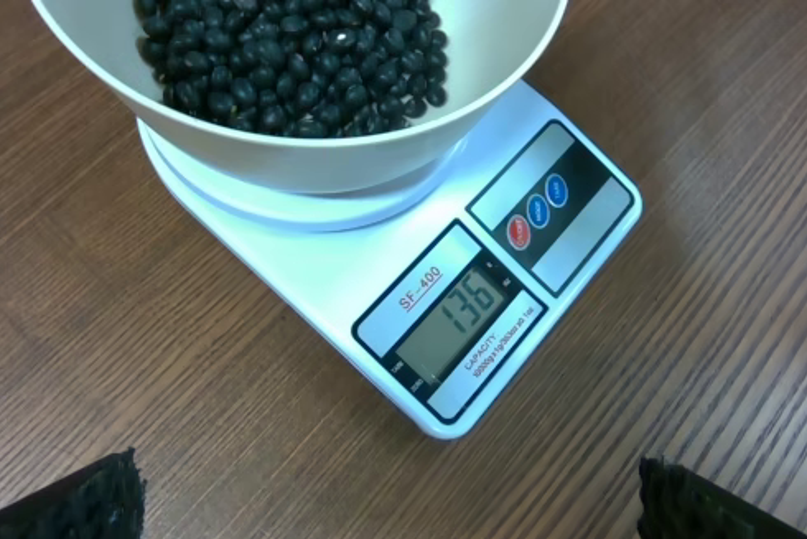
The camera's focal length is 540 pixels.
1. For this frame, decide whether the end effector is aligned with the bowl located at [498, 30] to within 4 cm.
No
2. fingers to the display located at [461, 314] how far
0.132 m
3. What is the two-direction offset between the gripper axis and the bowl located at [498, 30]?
Right 0.037 m; up 0.074 m
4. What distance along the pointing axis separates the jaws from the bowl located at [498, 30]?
0.159 m
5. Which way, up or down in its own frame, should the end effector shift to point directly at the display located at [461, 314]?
Down
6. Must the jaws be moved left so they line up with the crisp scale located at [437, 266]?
No
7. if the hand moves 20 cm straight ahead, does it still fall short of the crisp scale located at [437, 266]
No
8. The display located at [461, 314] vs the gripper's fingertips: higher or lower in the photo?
Higher
